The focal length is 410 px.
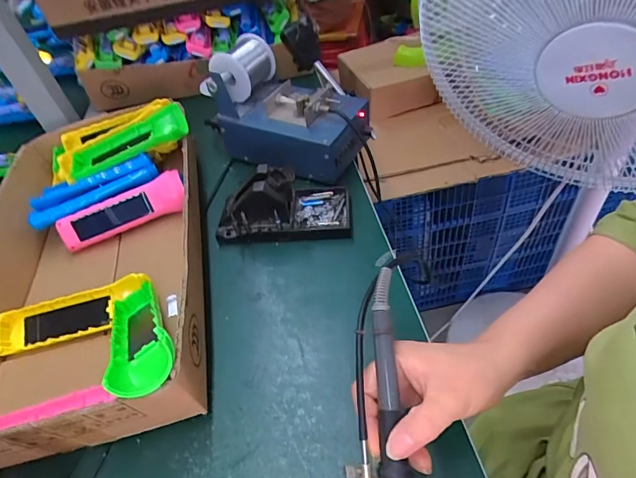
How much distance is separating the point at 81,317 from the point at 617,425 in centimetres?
44.4

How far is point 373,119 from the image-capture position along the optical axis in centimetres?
96.3

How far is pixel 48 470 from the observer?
33.9 cm

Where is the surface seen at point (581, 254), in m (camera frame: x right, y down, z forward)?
(0.213, 0.012, 0.327)

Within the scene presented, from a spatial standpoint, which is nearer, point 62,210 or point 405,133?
point 62,210

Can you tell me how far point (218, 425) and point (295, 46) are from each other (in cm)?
46.5

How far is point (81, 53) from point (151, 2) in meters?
0.168

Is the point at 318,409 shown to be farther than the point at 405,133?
No

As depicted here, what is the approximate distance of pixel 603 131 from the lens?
20.81 inches

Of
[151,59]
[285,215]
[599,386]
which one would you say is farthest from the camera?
[151,59]

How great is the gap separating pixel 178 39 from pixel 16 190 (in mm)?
378

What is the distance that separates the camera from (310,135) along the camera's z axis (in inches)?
19.72

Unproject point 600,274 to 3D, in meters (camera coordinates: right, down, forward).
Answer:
(0.213, 0.027, 0.306)

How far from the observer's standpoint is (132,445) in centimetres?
34.1

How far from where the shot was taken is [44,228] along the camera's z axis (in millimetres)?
494

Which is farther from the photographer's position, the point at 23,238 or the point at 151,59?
the point at 151,59

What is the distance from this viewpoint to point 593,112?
400mm

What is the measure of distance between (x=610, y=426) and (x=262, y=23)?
747 millimetres

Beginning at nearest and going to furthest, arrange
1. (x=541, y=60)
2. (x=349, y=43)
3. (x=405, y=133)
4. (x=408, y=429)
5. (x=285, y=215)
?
(x=408, y=429) → (x=541, y=60) → (x=285, y=215) → (x=405, y=133) → (x=349, y=43)

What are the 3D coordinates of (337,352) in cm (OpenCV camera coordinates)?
(1.9, 10.8, 38.5)

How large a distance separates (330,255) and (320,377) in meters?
0.147

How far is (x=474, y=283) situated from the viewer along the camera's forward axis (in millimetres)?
1157

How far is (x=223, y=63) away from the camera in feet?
1.716
